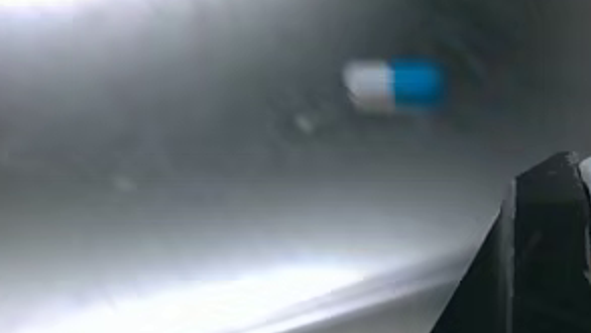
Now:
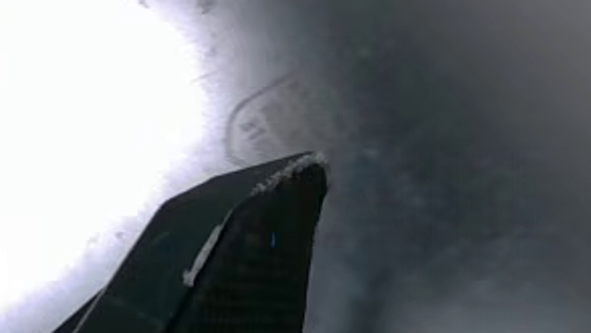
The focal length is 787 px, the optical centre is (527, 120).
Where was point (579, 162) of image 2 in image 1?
out of view
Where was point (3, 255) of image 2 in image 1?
out of view
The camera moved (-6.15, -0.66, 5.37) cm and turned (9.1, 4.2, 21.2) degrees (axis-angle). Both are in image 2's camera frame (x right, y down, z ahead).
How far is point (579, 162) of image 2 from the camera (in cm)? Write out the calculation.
In image 1: out of view, so can't triangulate
Depth by eye ~ 14.2 cm
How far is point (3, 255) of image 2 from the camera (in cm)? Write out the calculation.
In image 1: out of view, so can't triangulate
Depth by eye ~ 13.2 cm
